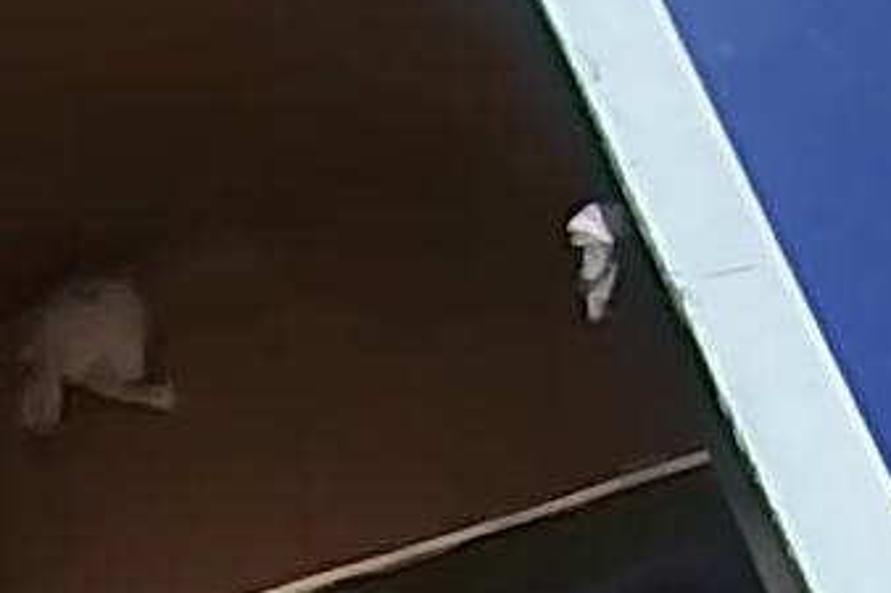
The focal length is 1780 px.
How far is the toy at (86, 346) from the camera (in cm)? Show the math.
Opposite edges: (16, 392), (176, 393)
Physical size ≈ 7.8 cm
Size in the image = √((176 - 16)² + (393 - 392)²) = 160 px
Depth = focal length × physical size / size in the image = 1780 × 7.8 / 160 = 86.8 cm
